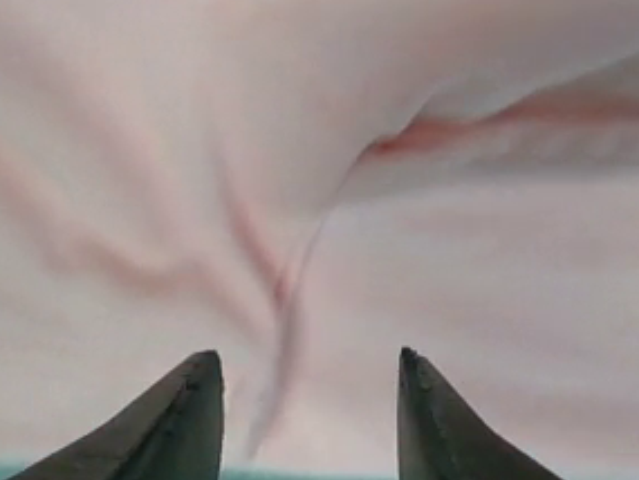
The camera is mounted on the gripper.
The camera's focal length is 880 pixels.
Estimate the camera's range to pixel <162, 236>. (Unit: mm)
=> 208mm
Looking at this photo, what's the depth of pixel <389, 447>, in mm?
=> 240mm
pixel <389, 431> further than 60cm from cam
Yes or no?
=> no
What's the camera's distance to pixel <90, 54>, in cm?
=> 18.8cm
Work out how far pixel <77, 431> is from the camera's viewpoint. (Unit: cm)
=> 23.7cm
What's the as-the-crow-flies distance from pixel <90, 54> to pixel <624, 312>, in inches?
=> 5.5in
